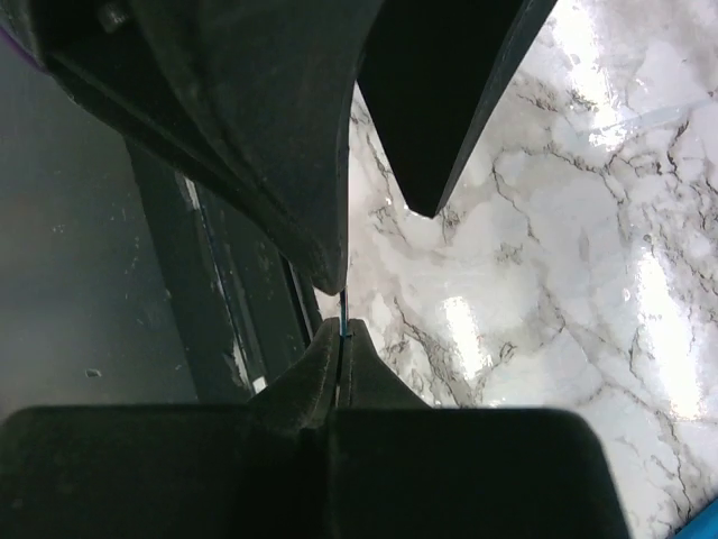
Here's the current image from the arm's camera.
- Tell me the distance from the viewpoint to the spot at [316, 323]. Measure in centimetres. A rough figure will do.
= 33
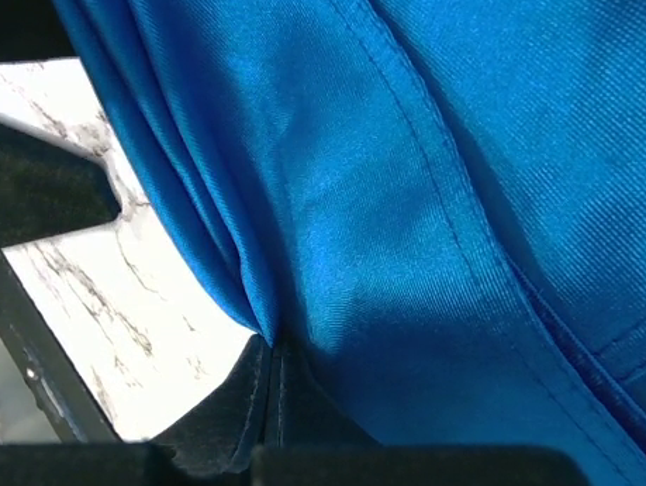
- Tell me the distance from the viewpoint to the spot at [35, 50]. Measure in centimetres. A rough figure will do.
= 11
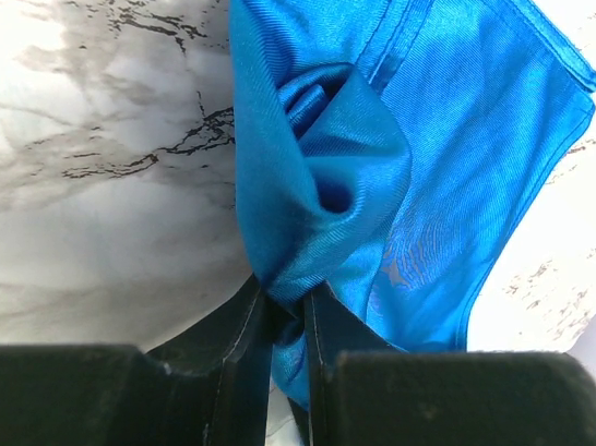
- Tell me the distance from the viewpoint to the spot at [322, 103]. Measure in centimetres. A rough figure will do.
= 13
